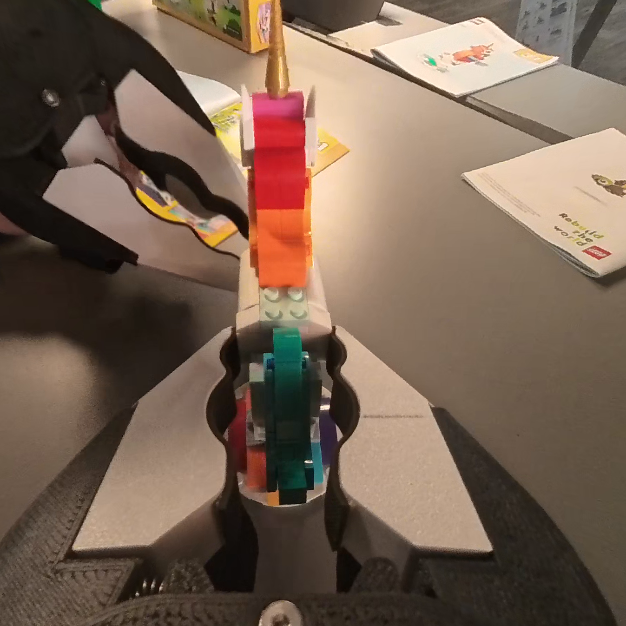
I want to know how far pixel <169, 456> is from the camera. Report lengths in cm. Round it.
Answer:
Approx. 7 centimeters
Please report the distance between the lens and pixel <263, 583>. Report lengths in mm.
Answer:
Approx. 129 millimeters
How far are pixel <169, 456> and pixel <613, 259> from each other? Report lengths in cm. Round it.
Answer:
Approx. 30 centimeters
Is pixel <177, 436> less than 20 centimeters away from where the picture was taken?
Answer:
Yes
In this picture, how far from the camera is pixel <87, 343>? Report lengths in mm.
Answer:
Approx. 192 millimeters
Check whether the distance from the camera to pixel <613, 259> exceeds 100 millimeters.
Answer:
Yes
